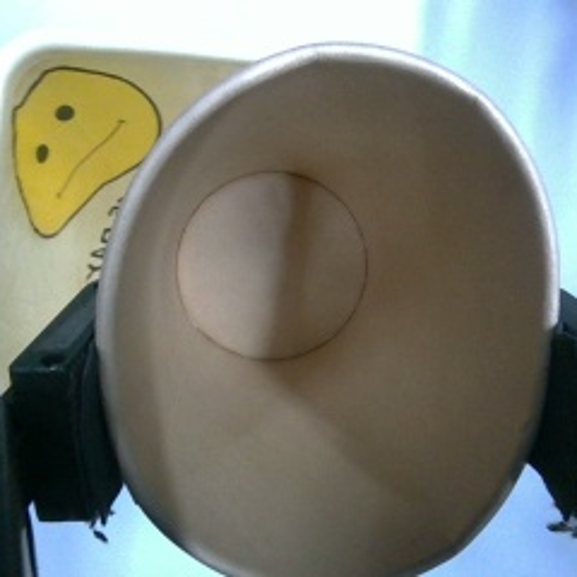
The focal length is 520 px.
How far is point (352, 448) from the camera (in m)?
0.10
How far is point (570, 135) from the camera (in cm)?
35.2
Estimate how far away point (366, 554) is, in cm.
7.9
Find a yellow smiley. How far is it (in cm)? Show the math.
Pixel: (87, 114)
Edge pixels: (20, 188), (127, 81)
Apparent size = √((127 − 20)² + (188 − 81)²) = 151 px
Actual size ≈ 6.4 cm
Depth = focal length × actual size / apparent size = 520 × 6.4 / 151 = 22.0 cm
